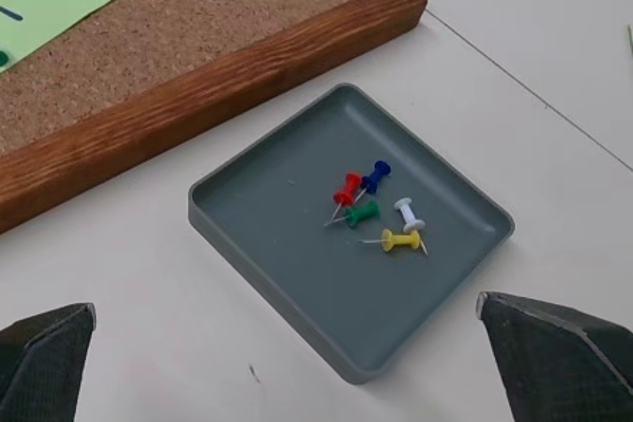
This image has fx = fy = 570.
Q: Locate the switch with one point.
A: This photo doesn't show any switch.
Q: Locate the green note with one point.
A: (5, 10)
